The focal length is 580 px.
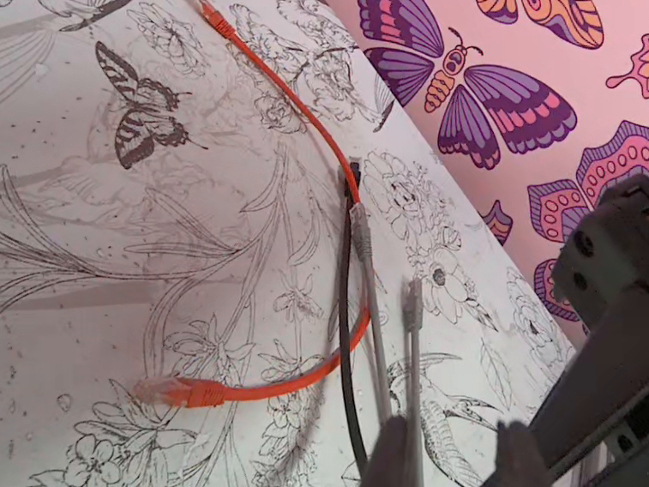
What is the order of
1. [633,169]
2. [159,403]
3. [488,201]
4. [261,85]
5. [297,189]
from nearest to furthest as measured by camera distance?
[159,403] → [297,189] → [261,85] → [633,169] → [488,201]

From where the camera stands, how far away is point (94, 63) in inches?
15.02

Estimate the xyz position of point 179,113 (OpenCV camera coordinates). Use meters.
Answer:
(-0.093, -0.084, 0.410)

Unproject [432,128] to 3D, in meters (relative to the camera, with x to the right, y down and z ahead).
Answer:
(0.138, -0.139, 0.726)

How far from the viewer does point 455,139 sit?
0.714 metres

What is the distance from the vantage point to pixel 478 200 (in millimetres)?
722

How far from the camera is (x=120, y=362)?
302mm

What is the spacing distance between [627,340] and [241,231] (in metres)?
0.285

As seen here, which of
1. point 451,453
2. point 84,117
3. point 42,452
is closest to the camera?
point 42,452

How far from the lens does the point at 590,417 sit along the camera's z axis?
0.136m

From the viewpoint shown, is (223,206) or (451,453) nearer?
(223,206)

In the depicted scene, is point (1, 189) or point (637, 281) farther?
point (1, 189)

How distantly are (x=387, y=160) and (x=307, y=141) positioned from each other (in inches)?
4.37

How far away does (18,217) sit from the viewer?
303mm

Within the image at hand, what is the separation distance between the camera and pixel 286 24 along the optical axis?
58.2cm

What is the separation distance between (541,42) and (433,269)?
0.299 m

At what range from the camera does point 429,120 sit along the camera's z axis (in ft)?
2.377

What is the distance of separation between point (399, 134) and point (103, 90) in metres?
0.336

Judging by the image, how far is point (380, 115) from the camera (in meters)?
0.623

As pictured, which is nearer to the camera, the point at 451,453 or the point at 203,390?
the point at 203,390

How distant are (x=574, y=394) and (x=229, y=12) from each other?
464 millimetres

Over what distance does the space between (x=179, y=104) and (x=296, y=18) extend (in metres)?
0.241

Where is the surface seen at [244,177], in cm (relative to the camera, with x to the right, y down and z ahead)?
(-5.2, -4.6, 42.2)
